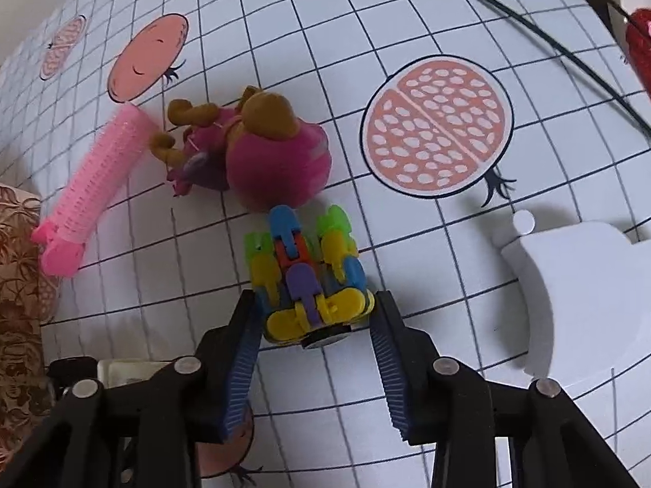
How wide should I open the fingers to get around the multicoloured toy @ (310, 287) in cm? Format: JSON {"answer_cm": 3.5}
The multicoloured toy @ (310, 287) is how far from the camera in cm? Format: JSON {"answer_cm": 10.3}
